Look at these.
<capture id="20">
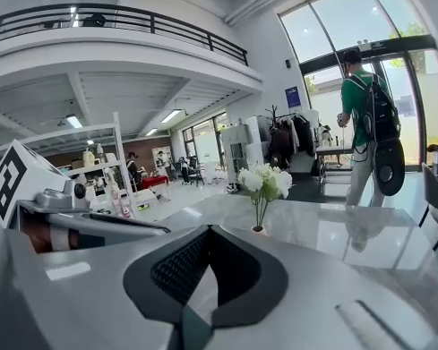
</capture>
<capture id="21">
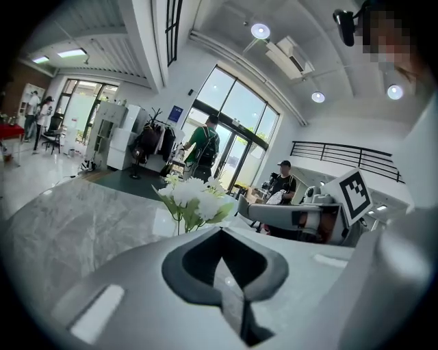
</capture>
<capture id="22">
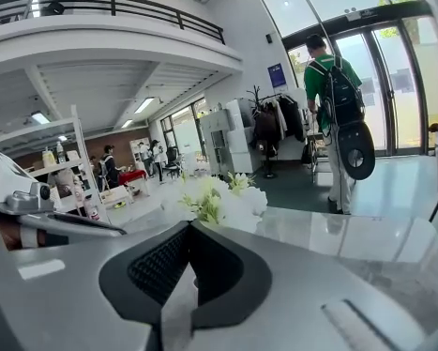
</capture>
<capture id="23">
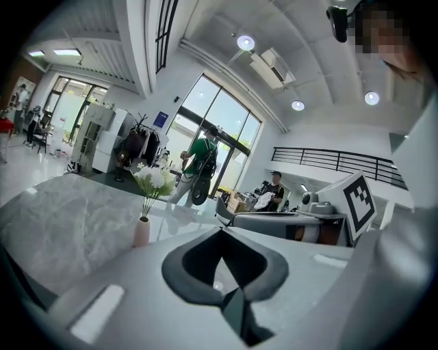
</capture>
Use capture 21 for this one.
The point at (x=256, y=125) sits 3.94 m from the camera.
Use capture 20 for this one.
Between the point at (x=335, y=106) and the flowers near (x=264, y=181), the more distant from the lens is the point at (x=335, y=106).
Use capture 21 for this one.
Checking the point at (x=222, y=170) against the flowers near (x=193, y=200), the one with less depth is the flowers near (x=193, y=200).
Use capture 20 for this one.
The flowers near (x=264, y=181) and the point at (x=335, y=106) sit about 3.56 m from each other.
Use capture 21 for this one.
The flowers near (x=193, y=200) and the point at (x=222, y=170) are 3.79 m apart.
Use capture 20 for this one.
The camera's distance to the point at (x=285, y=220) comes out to 0.57 m.
